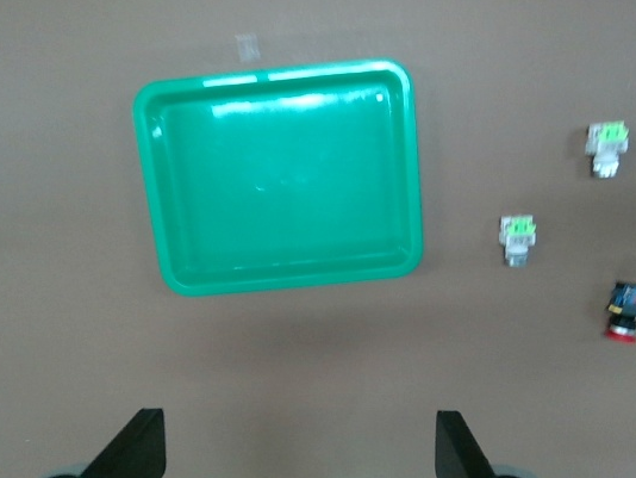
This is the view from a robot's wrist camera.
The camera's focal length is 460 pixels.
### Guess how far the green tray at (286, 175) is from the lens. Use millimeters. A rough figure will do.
586 mm

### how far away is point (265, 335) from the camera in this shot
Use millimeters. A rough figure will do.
641 mm

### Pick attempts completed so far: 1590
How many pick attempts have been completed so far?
So far, 1590 pick attempts have been completed.

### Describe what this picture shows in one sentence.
An empty green tray lies on a plain brownish-grey surface with a few small toy-like objects to its right and two dark gripper fingers at the bottom edge.

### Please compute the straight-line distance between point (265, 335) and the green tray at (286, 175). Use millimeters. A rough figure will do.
223 mm

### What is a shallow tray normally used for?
It is normally used for holding or carrying items.

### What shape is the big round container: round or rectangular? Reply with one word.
Rectangular

